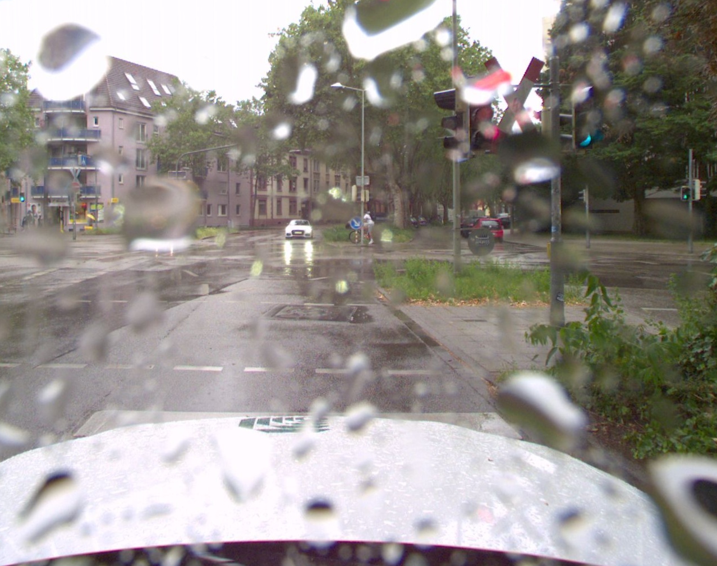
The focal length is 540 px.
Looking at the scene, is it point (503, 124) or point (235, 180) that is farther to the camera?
point (235, 180)

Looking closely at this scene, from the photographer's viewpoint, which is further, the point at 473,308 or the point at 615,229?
the point at 473,308

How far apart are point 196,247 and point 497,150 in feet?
97.8

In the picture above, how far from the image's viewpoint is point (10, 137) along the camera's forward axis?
1291 inches

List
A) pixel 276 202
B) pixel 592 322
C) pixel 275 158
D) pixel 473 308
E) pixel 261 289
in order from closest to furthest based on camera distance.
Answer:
pixel 592 322, pixel 473 308, pixel 261 289, pixel 275 158, pixel 276 202

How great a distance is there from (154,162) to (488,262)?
46658 mm

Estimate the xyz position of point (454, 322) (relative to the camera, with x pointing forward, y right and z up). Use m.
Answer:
(7.82, 1.24, -0.50)

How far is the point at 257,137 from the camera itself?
199 feet

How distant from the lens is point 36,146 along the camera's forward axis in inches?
1343

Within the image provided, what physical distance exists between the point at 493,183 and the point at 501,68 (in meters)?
1.47

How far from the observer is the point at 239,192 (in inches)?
2703

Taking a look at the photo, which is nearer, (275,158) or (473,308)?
(473,308)

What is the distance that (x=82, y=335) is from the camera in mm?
32988

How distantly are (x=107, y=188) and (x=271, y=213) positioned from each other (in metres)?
28.7

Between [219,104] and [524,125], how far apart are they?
5044 cm

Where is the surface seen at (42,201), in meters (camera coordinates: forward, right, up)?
(48.87, -31.10, 7.64)

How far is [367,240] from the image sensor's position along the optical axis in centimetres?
2749

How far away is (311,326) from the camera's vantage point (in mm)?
27722

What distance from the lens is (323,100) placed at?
32501mm

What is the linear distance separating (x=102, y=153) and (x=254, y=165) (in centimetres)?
1841

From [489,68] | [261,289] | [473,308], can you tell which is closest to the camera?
[489,68]

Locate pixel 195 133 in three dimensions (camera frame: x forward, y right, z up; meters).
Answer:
(48.66, -15.56, 13.84)

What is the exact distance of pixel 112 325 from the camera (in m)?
7.04
